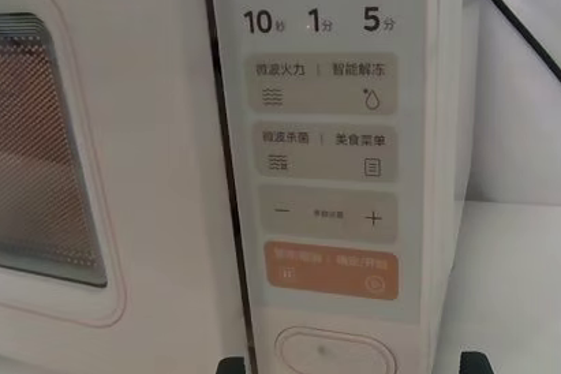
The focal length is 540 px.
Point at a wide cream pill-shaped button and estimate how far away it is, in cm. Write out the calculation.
Location: (335, 355)
Endpoints: (276, 346), (395, 367)
Size in the image = √((395 − 276)² + (367 − 346)²) = 121 px
True size ≈ 5.7 cm
Distance = focal length × true size ÷ size in the image = 540 × 5.7 ÷ 121 = 25.4 cm
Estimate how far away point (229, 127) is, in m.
0.218
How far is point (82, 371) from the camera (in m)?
0.291
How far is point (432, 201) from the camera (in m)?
0.210
